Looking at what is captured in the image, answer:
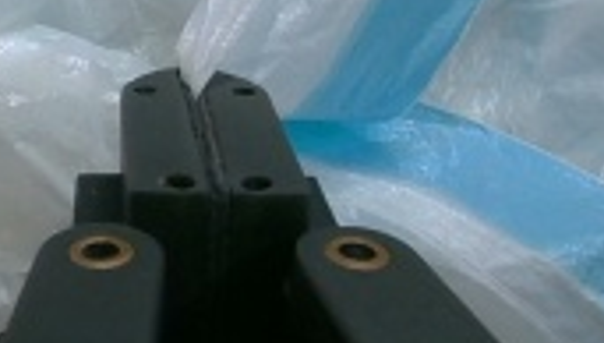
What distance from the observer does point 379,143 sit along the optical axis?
148mm

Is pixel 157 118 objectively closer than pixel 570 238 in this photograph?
Yes

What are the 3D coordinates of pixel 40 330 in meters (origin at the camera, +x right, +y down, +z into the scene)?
(-0.022, 0.014, 0.063)

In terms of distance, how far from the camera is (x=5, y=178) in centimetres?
11.9

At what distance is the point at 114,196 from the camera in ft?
0.320

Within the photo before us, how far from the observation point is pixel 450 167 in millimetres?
146

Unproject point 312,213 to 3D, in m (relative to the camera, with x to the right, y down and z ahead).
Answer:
(0.001, 0.005, 0.092)

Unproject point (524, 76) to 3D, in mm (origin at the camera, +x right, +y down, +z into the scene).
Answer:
(47, -21, 179)

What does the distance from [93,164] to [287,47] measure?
40 mm

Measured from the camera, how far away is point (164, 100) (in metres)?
0.108

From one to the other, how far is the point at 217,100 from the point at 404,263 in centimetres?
4.3

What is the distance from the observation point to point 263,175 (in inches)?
3.60

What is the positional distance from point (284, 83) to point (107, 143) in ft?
0.110

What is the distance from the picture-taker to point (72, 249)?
7.5 centimetres

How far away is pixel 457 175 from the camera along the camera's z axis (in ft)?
0.477

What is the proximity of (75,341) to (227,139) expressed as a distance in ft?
0.138

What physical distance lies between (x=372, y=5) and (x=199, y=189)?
6.5 centimetres

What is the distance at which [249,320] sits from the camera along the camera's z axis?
92mm

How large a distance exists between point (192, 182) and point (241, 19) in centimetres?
5.0
